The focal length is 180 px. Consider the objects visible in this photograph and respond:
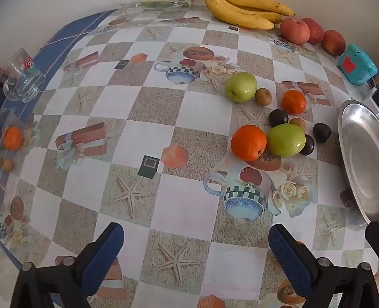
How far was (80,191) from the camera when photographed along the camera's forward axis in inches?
7.37

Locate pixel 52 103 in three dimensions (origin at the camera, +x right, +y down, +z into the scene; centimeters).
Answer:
(-26.0, -10.4, 24.7)

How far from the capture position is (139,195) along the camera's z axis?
7.29 inches

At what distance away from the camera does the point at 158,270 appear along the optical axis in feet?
0.50

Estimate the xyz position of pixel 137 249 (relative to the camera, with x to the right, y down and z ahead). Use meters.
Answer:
(-0.058, 0.101, 0.162)

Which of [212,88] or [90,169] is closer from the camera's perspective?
[90,169]

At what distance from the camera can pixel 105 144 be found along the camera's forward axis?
0.685ft

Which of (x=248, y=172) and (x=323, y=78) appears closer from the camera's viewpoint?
(x=248, y=172)

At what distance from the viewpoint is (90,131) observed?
21.8cm

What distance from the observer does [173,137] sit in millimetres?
210

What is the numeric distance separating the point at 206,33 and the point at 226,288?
1.363ft

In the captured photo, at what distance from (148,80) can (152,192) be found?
0.550 ft

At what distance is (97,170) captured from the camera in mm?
196

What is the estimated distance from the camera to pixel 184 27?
303mm

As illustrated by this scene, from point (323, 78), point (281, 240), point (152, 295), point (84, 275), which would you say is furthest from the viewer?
point (323, 78)

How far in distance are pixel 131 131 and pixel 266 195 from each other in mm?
181

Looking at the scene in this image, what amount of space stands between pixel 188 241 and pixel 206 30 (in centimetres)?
37.8

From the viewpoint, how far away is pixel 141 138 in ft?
0.69

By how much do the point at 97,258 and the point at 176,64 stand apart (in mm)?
276

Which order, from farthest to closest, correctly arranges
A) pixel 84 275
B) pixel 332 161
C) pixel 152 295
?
pixel 332 161
pixel 152 295
pixel 84 275

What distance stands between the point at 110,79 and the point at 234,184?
0.25m

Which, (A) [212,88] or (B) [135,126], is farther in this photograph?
(A) [212,88]

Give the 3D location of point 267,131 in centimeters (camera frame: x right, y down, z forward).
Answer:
(10.2, -3.2, 21.3)
